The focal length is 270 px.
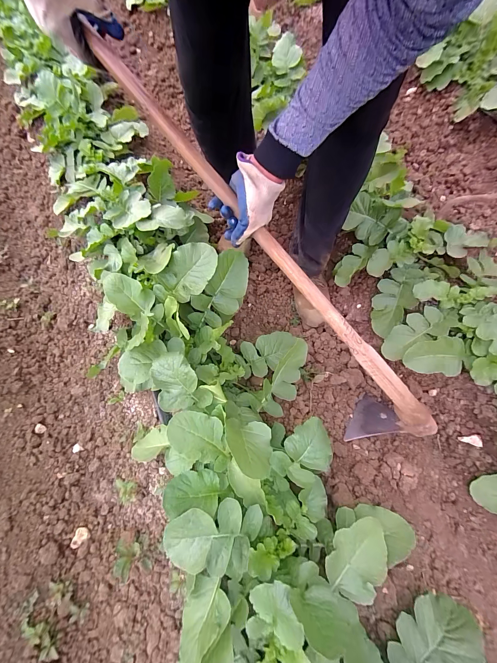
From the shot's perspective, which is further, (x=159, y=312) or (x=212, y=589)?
(x=159, y=312)

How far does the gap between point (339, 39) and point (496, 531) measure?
929 millimetres

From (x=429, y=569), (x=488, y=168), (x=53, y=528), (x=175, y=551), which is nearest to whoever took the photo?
(x=175, y=551)

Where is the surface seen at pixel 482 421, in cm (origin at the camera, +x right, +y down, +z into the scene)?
(53.6, 20.6, 62.7)

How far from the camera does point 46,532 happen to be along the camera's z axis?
2.022 ft

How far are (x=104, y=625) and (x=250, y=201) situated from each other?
2.905ft

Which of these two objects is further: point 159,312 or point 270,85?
point 270,85

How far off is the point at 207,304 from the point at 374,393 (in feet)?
1.61

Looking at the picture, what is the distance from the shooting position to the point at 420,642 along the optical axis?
440 mm

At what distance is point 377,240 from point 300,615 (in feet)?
2.57

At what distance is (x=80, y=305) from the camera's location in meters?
0.85

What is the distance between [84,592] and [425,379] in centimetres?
91.6

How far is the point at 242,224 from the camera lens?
0.46 m

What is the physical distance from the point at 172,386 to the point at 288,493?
29.5 cm

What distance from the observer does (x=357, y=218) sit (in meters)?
0.74

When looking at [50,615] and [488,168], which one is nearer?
[50,615]

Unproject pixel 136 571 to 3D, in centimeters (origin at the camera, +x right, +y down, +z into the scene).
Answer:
(-24.7, 52.9, 60.4)

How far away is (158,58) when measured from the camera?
1385 mm

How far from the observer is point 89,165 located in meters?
0.88

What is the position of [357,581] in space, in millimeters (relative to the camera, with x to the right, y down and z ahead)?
(168, 385, 422)

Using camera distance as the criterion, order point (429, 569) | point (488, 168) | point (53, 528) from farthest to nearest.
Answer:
point (488, 168) → point (53, 528) → point (429, 569)

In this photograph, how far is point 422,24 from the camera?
0.27 meters

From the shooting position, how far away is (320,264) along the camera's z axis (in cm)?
74.9
